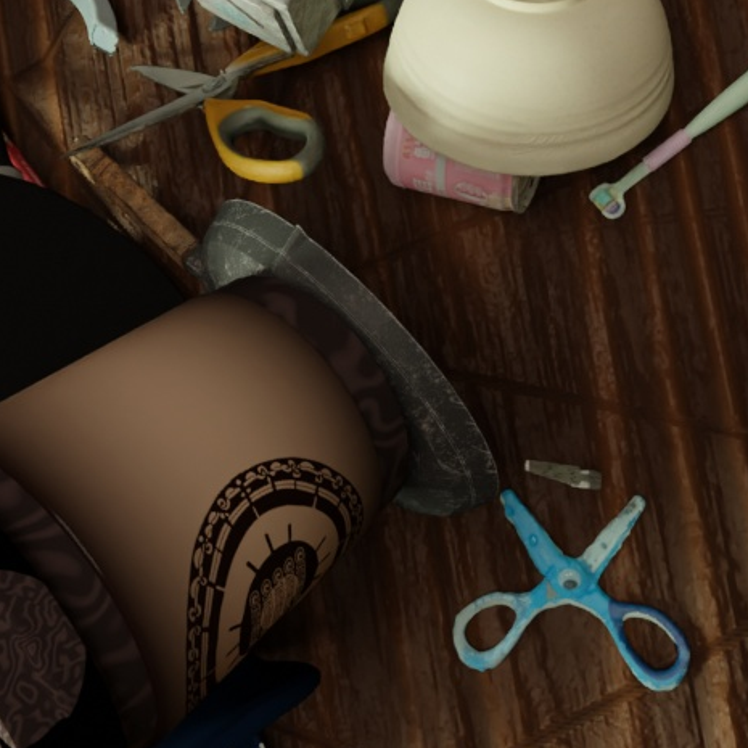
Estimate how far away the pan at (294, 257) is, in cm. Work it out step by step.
Edges: (94, 148), (457, 514)
Actual size ≈ 27.9 cm
Size in pixels = √((457 − 94)² + (514 − 148)²) = 515 px
Focal length ≈ 1480 px
Distance = focal length × actual size ÷ size in pixels = 1480 × 27.9 ÷ 515 = 80.2 cm
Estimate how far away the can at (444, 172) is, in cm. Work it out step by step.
Edges: (382, 142), (527, 206)
Actual size ≈ 8.6 cm
Size in pixels = √((527 − 382)² + (206 − 142)²) = 158 px
Distance = focal length × actual size ÷ size in pixels = 1480 × 8.6 ÷ 158 = 80.6 cm
